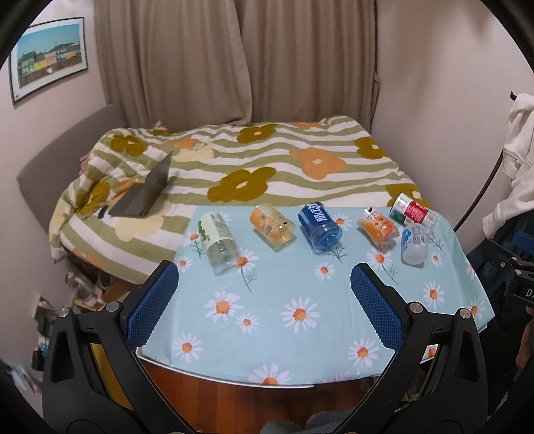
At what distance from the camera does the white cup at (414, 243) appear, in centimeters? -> about 32.9 cm
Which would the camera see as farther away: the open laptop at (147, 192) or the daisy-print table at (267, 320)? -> the open laptop
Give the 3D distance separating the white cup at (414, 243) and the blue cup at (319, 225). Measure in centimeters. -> about 20.6 cm
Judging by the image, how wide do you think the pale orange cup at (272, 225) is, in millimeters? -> about 64 mm
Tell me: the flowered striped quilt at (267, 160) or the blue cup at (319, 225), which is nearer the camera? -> the blue cup
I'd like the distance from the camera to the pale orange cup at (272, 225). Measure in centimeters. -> about 39.3 cm
